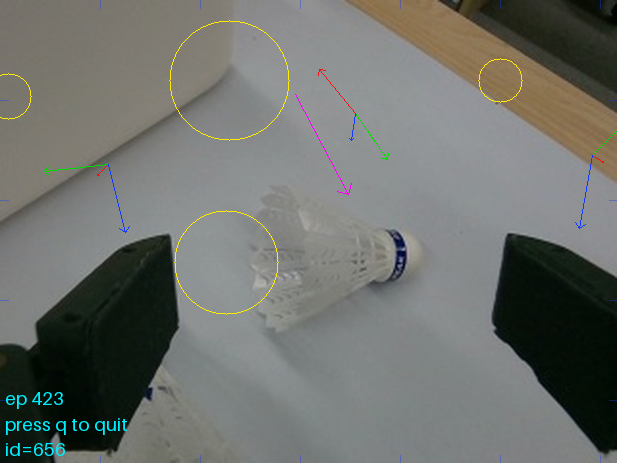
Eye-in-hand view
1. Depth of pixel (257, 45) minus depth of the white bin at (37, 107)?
~121 mm
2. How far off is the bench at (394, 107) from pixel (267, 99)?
~84 mm
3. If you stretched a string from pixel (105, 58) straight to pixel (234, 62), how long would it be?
~114 mm
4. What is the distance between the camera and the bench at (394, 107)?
~278 mm
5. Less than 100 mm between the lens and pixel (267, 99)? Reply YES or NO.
NO
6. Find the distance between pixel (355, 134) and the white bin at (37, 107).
~169 mm
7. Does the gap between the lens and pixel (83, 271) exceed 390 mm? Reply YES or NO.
NO
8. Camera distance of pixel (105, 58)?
~178 mm
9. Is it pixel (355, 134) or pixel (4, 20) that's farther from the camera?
pixel (355, 134)
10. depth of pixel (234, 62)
~278 mm
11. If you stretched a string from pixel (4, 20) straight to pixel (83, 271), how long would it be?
~110 mm
